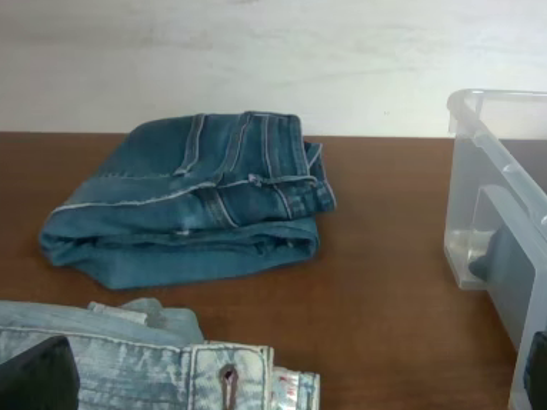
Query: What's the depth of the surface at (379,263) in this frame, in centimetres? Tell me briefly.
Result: Looking through the camera, the surface at (379,263) is about 39.6 centimetres away.
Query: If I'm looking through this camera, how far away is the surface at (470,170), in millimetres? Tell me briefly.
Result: The surface at (470,170) lies at roughly 328 millimetres from the camera.
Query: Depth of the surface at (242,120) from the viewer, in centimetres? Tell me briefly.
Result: Along the camera's viewing axis, the surface at (242,120) is 52.1 centimetres out.
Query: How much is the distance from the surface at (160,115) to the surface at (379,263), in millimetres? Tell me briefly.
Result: The distance separating the surface at (160,115) and the surface at (379,263) is roughly 371 millimetres.
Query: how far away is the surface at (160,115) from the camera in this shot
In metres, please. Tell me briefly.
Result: Along the camera's viewing axis, the surface at (160,115) is 0.623 metres out.
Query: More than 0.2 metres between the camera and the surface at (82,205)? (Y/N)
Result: Y
